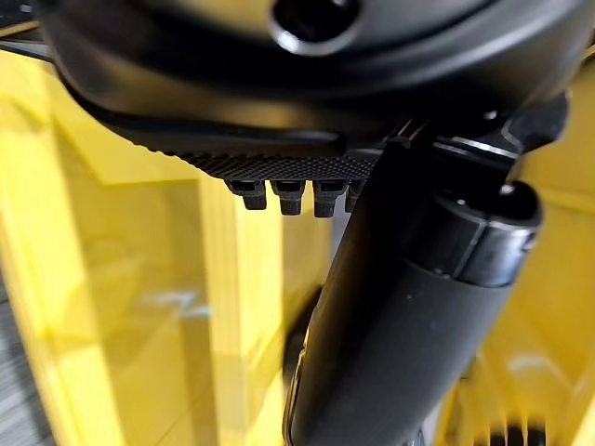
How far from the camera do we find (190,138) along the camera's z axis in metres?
0.062

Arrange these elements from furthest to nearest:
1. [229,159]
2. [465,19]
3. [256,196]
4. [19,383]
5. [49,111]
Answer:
[19,383] > [49,111] > [256,196] > [229,159] > [465,19]

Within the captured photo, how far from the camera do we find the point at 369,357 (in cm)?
6.5

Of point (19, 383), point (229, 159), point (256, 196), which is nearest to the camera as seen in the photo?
point (229, 159)

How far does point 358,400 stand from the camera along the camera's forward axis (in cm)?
7.5

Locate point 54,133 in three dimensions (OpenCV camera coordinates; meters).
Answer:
(-0.393, -0.154, 0.429)

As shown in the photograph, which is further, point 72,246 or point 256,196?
point 72,246

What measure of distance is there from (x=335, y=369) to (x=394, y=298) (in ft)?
0.095

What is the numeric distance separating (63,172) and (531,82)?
59.3 centimetres

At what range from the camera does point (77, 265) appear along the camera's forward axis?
0.486 metres

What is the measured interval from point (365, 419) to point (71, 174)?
57.5cm

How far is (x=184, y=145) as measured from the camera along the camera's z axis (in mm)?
66

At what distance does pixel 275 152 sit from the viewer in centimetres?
6.7

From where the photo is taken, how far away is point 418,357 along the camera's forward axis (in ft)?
0.202

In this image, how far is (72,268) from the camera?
0.479m

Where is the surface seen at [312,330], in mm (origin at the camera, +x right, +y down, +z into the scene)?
(1, 28, 82)

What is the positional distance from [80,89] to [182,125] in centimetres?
1.8

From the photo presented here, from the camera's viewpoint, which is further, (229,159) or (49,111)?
(49,111)

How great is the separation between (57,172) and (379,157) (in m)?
0.564

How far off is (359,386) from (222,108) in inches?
2.79

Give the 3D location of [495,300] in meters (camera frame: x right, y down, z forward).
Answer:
(0.036, 0.013, 0.055)

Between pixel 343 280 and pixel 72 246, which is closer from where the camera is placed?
pixel 343 280

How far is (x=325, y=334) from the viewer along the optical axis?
0.238 feet
